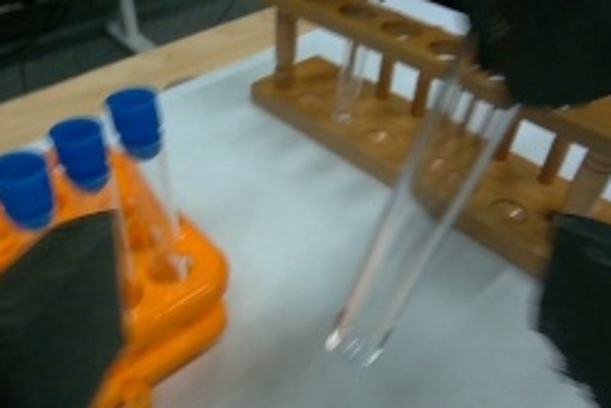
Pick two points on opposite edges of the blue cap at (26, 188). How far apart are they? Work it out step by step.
Physical span ≈ 1.4 cm
Edges: (0, 202), (47, 178)
Apparent span = √((47 − 0)² + (202 − 178)²) = 53 px
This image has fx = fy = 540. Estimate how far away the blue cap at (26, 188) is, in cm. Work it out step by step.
Depth = focal length × physical span ÷ apparent span = 540 × 1.4 ÷ 53 = 14.3 cm
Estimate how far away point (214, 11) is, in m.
2.009
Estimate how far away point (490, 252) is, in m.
0.287
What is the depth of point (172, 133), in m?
0.363
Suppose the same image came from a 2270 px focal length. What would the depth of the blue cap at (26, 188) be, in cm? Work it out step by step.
Depth = focal length × physical span ÷ apparent span = 2270 × 1.4 ÷ 53 = 60.0 cm
